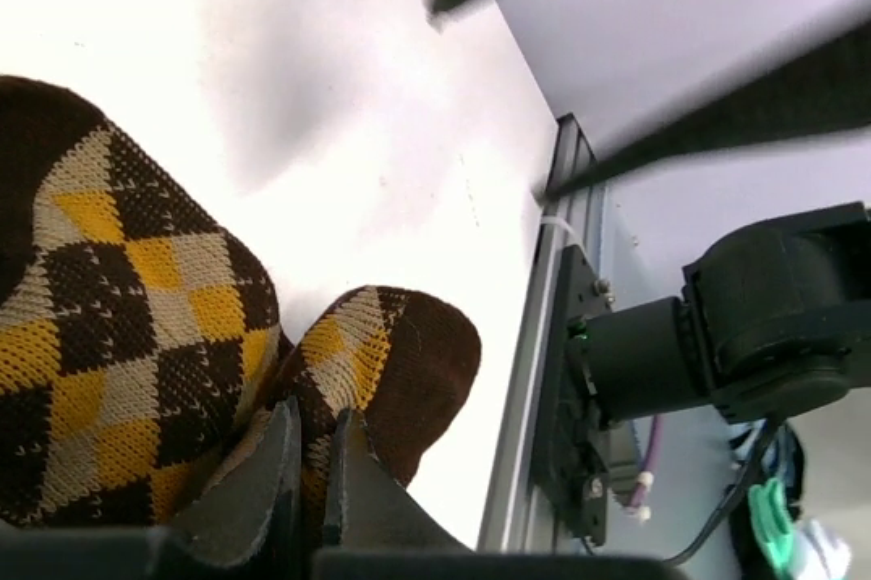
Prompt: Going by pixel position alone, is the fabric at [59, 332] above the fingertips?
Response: yes

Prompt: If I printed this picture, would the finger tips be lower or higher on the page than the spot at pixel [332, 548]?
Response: higher

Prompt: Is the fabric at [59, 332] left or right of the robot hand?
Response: left

